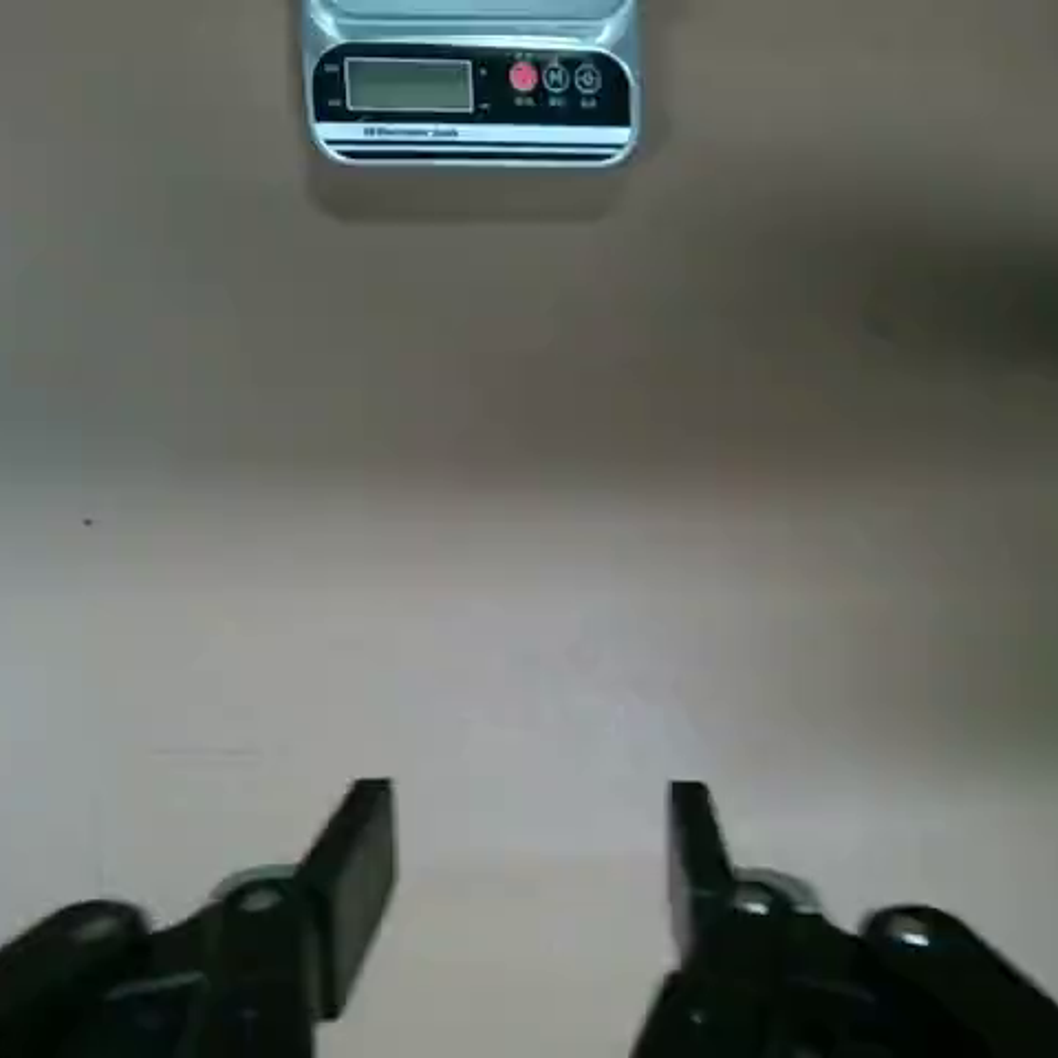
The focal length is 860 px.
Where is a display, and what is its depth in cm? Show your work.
Pixel: (435, 87)
Edge pixels: (347, 84), (470, 84)
Span in pixels = 470 - 347 = 123 px
True span ~ 5.3 cm
Depth = focal length * true span / span in pixels = 860 * 5.3 / 123 = 37.1 cm
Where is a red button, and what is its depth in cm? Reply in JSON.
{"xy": [523, 76], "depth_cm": 37.9}
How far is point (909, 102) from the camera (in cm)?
42.5
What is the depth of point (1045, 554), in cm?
46.7
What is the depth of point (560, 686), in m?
0.44
